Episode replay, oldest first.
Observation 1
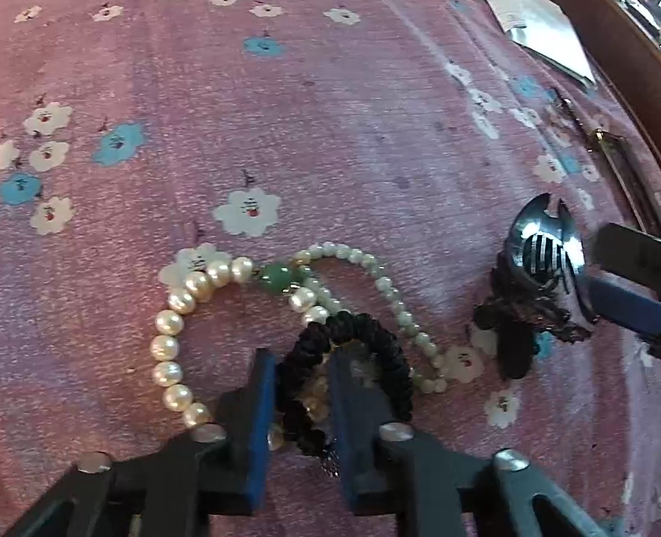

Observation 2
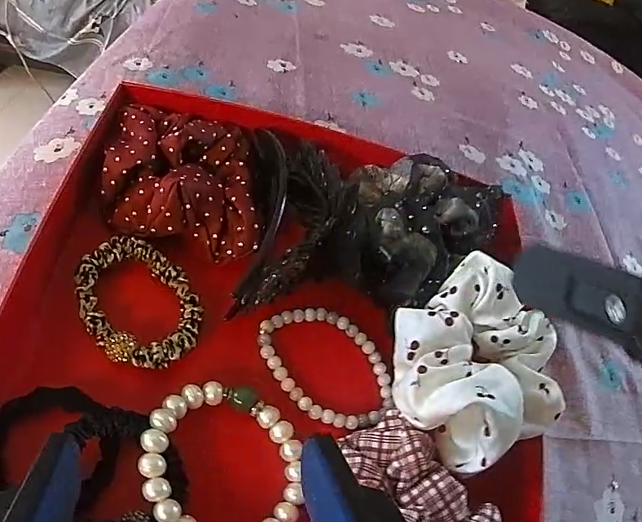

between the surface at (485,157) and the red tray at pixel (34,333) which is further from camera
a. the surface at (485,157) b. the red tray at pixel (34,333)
a. the surface at (485,157)
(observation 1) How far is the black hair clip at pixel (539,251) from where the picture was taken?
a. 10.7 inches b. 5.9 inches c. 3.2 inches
b. 5.9 inches
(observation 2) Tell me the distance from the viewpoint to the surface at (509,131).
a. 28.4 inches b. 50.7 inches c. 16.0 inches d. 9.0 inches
c. 16.0 inches
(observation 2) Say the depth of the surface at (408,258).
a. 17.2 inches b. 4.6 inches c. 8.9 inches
c. 8.9 inches
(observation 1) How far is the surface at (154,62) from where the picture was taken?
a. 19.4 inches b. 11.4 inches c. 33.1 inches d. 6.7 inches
d. 6.7 inches
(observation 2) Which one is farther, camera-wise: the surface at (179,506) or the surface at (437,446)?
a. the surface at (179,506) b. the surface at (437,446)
b. the surface at (437,446)
